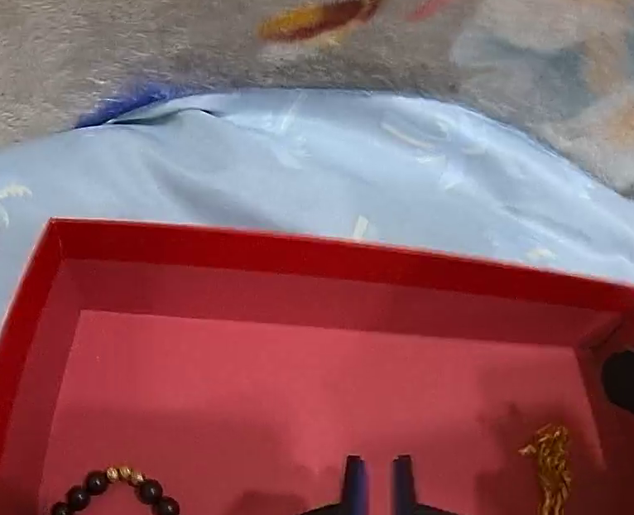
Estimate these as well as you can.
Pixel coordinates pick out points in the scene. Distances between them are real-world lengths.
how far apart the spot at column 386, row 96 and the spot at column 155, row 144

Straight line: 11.4 centimeters.

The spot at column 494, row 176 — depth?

Looks like 24.3 centimeters.

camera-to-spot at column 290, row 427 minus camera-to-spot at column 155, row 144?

Something like -6.5 centimeters.

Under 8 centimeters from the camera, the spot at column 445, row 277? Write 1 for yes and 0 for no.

0

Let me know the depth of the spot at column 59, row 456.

That's 14.9 centimeters.

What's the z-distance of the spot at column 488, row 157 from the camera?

I'd say 24.3 centimeters.

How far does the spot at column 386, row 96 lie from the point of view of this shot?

It's roughly 24.2 centimeters from the lens.

